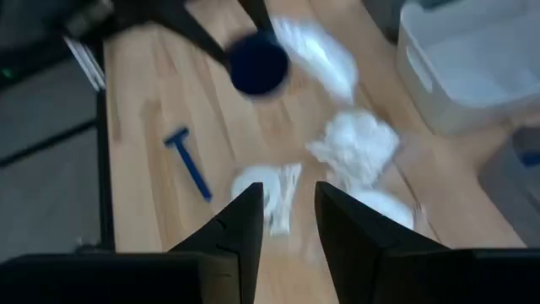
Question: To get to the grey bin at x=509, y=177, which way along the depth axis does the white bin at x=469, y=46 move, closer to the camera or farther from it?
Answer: closer

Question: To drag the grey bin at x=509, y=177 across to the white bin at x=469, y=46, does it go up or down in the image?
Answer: up

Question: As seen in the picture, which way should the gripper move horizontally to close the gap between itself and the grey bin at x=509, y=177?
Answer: right

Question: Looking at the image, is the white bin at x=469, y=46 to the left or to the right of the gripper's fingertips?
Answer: right

